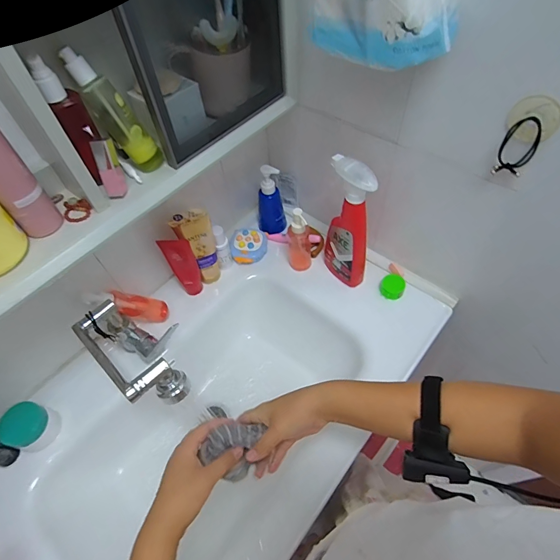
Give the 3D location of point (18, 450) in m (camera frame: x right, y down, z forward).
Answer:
(-0.429, 0.279, 0.595)

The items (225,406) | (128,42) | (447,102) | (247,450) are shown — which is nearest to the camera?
(128,42)

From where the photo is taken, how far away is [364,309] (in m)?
0.744

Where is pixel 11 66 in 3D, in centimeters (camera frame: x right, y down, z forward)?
(-24.1, -19.1, 32.5)

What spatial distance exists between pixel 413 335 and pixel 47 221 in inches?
24.43

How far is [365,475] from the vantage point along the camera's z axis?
0.622 metres

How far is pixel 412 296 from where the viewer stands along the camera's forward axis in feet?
2.376

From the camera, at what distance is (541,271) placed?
596 mm

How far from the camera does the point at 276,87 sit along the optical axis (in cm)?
57.2

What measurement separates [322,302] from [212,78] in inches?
17.89

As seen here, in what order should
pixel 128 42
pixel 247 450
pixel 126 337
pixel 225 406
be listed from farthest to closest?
pixel 225 406
pixel 126 337
pixel 247 450
pixel 128 42

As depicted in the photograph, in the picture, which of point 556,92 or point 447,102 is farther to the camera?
point 447,102

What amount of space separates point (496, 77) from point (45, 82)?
508 mm

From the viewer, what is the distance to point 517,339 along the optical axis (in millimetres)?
716

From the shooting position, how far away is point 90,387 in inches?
27.14

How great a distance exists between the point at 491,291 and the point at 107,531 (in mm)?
795

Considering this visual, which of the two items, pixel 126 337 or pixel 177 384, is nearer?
pixel 177 384

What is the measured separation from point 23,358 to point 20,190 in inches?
15.06

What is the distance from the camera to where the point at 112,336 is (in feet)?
2.098

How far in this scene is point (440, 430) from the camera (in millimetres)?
384

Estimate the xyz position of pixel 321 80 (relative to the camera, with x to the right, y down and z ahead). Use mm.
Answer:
(66, -319, 580)

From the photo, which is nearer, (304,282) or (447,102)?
(447,102)

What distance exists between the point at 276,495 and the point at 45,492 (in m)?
0.366
